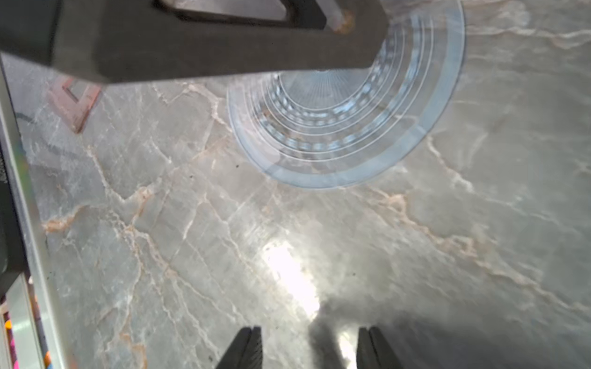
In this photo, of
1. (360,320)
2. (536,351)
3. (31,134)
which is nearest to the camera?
(536,351)

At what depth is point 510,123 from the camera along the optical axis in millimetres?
95

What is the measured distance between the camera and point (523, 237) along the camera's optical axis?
8.9 centimetres

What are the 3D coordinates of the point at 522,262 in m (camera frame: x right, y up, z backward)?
(0.065, -0.021, -0.089)

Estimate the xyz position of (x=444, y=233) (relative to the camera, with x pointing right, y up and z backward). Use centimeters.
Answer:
(4.7, -1.4, -9.9)

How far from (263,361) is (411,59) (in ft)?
0.390

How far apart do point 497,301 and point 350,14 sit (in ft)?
0.284

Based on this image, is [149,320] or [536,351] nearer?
[536,351]

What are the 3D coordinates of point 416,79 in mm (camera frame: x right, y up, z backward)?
(44, 36, -111)

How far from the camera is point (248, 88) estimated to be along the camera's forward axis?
0.148 meters

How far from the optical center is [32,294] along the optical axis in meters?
0.205

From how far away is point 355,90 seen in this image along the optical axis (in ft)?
0.400

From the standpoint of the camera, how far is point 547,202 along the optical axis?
3.46 inches

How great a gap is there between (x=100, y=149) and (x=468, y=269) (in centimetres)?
20.6

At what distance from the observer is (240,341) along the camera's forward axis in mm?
87

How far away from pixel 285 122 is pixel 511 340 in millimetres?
103

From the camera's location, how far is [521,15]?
98mm

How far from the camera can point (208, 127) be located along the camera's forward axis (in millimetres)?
157

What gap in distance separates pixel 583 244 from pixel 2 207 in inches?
12.68

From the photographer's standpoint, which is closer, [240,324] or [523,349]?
[523,349]

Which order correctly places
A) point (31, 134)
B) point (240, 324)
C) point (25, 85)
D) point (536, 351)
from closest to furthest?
1. point (536, 351)
2. point (240, 324)
3. point (31, 134)
4. point (25, 85)

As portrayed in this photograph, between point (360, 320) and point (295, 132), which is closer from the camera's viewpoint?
point (360, 320)
